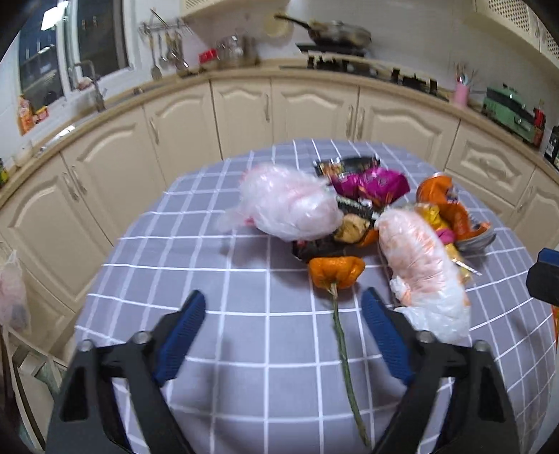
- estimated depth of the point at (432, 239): 0.13 m.
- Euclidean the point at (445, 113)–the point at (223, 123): 1.12 m.
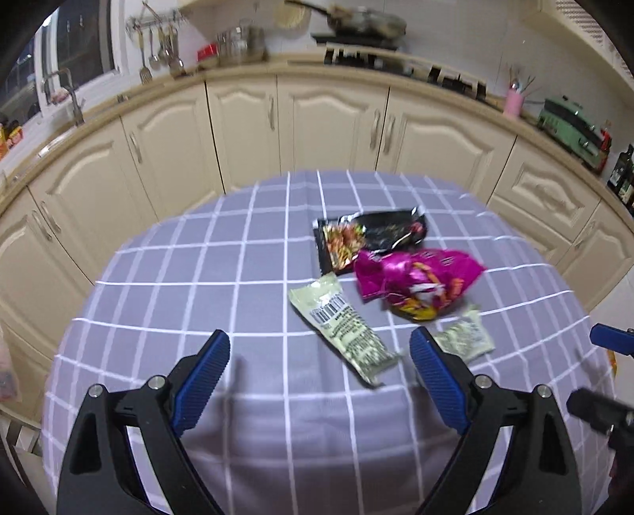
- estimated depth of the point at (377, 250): 0.17 m.
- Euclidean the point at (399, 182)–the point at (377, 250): 0.12 m.
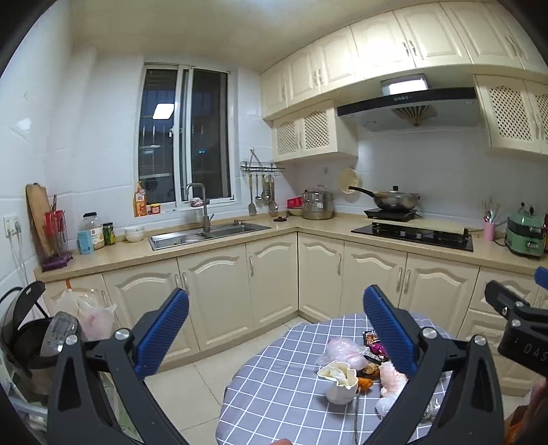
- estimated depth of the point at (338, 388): 0.24 m.
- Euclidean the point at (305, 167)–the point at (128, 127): 1.71 m.
